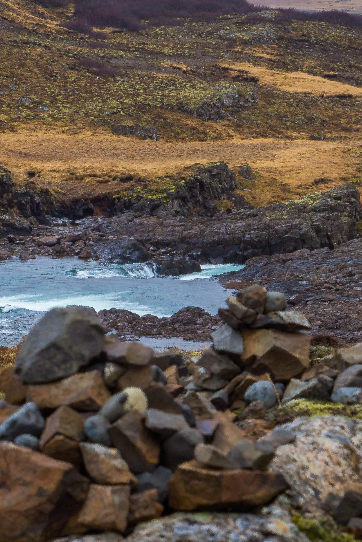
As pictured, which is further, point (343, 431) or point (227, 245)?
point (227, 245)

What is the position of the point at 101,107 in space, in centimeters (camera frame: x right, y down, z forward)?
(-706, -1453, 7619)

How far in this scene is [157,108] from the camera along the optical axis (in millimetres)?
77188

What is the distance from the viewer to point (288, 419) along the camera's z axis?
7624 mm

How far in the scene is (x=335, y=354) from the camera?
9.20 meters

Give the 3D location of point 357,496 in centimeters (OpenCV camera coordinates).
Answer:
(131, 167, 595)

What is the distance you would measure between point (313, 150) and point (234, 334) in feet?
206

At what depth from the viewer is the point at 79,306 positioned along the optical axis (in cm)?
640

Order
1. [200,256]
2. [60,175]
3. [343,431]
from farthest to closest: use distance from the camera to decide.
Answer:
[60,175]
[200,256]
[343,431]

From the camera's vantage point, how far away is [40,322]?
7.18m

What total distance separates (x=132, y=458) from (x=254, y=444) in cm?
90

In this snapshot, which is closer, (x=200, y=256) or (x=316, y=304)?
(x=316, y=304)

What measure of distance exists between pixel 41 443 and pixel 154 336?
80.0ft

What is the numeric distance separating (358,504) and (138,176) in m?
52.5

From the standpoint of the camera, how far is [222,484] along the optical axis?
220 inches

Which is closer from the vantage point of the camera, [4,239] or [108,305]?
[108,305]

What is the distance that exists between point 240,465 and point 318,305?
92.4 feet

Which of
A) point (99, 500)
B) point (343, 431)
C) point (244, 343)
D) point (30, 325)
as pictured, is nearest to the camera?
point (99, 500)

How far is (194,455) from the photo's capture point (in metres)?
5.94

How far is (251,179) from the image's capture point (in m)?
59.4

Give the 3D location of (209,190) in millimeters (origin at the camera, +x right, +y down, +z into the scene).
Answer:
(1881, -5197, 54663)

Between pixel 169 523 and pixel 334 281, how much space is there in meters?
32.2

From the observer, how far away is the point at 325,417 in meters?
7.26
